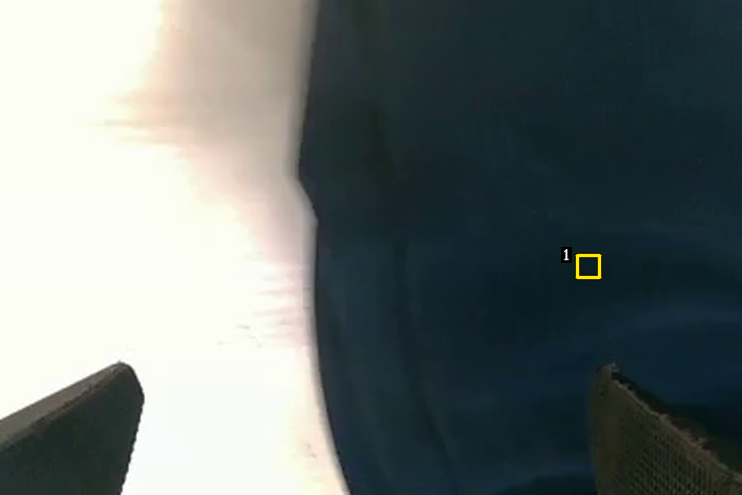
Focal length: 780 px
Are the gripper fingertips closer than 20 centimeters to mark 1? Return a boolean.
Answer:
True
